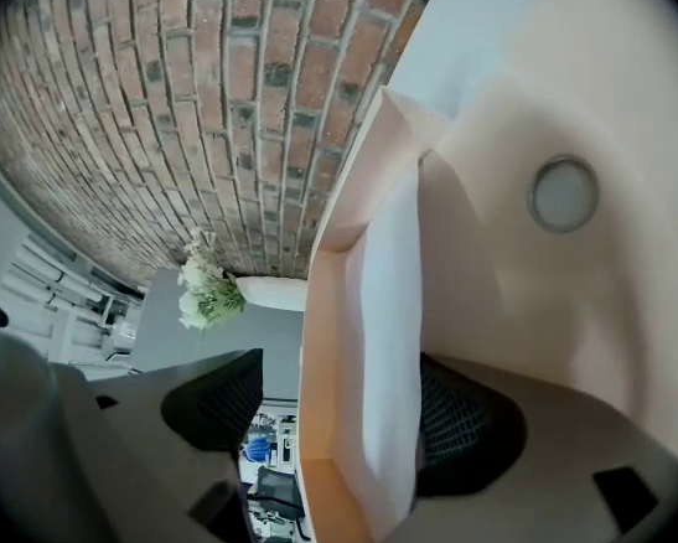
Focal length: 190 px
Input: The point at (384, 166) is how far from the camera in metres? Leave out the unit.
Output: 0.126
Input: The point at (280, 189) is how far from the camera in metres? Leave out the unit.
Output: 0.426
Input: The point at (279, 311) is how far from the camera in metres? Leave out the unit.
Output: 0.825
